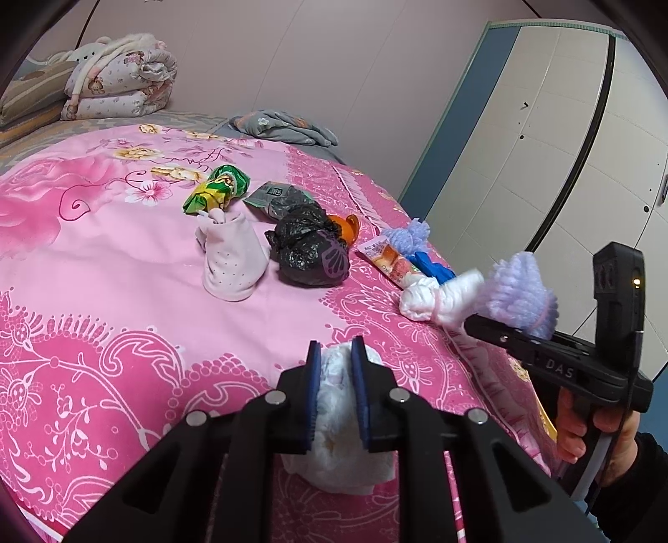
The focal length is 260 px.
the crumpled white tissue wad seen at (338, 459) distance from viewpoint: 8 centimeters.
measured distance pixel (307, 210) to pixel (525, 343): 21 centimeters.
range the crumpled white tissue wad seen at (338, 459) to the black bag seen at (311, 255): 15 centimeters.
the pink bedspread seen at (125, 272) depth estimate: 14 centimeters.
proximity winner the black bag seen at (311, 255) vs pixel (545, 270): The black bag seen at (311, 255).
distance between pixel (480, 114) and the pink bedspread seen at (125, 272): 172 centimeters.
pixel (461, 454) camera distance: 6 centimeters.
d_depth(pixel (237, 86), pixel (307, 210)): 93 centimeters.
